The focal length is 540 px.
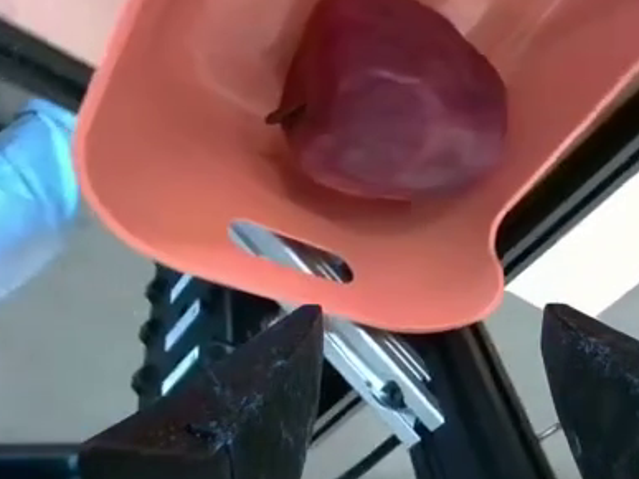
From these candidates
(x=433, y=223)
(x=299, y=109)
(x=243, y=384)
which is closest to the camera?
(x=243, y=384)

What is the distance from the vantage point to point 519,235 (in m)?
0.26

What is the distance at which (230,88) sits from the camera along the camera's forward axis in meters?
0.20

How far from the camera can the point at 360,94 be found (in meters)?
0.16

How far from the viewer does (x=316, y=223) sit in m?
0.20

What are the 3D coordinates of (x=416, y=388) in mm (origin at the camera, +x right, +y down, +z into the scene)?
(34, 51, 181)

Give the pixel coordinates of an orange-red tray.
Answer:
[200, 162]

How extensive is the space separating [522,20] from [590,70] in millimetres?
35

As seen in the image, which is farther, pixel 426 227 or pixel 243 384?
pixel 426 227

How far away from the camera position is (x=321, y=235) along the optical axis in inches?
7.73

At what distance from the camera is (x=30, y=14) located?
19.0 cm

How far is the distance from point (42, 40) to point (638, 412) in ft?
0.69

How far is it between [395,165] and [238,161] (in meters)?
0.06

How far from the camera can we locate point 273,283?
172mm

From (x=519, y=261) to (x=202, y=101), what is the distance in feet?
0.55

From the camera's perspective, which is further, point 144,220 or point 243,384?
point 144,220

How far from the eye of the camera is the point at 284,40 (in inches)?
7.50

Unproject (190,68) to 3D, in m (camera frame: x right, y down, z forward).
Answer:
(-0.044, -0.059, 0.194)

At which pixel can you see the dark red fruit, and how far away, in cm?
(390, 96), 16.0 cm
